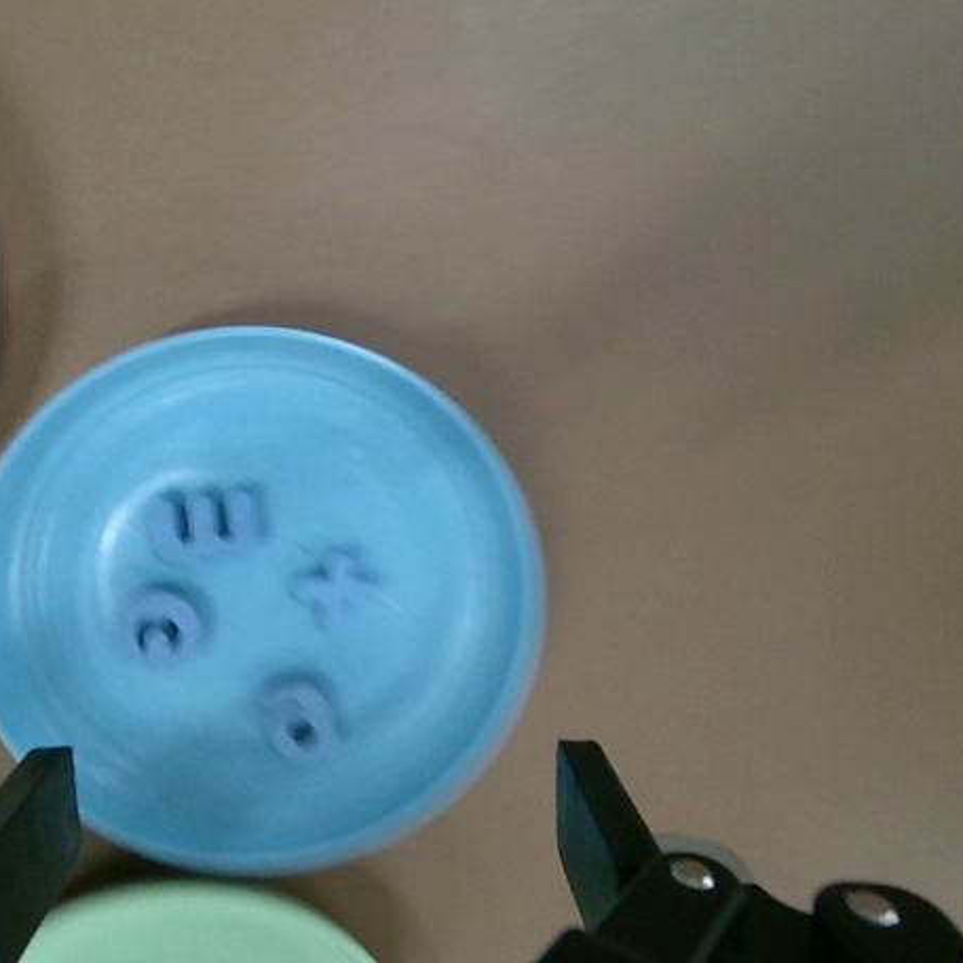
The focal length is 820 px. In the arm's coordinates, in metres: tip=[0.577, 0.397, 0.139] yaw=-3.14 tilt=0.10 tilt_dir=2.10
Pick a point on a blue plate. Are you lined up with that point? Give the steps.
Blue plate: at (254, 573)
Where the gripper would land: (318, 546)
Gap right in the picture ≈ -0.023 m
Gap up in the picture ≈ -0.010 m
Picture right, in the arm's axes = (cos(yaw), sin(yaw)) = (cos(-3.14), sin(-3.14)) = (-1.000, -0.002)
Picture up, in the arm's axes = (-sin(yaw), cos(yaw)) = (0.002, -1.000)
Move = gap right * picture right + gap up * picture up = -0.023 * (-1.000, -0.002) + (-0.010) * (0.002, -1.000) = (0.023, 0.010) m
Target = tip + move = (0.577, 0.397) + (0.023, 0.010) = (0.600, 0.407) m
Distance to move = sqrt(0.023^2 + 0.010^2) = 0.025 m
Lined up (within 0.02 m)? 0.025 >= 0.02, so no
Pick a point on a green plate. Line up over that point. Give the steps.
Green plate: at (176, 921)
Where the gripper would land: (318, 546)
Gap right in the picture ≈ -0.058 m
Gap up in the picture ≈ -0.148 m
Picture right, in the arm's axes = (cos(yaw), sin(yaw)) = (cos(-3.14), sin(-3.14)) = (-1.000, -0.002)
Picture up, in the arm's axes = (-sin(yaw), cos(yaw)) = (0.002, -1.000)
Move = gap right * picture right + gap up * picture up = -0.058 * (-1.000, -0.002) + (-0.148) * (0.002, -1.000) = (0.058, 0.148) m
Target = tip + move = (0.577, 0.397) + (0.058, 0.148) = (0.635, 0.545) m
Distance to move = sqrt(0.058^2 + 0.148^2) = 0.159 m
Lined up already (within 0.02 m)? 0.159 >= 0.02, so no
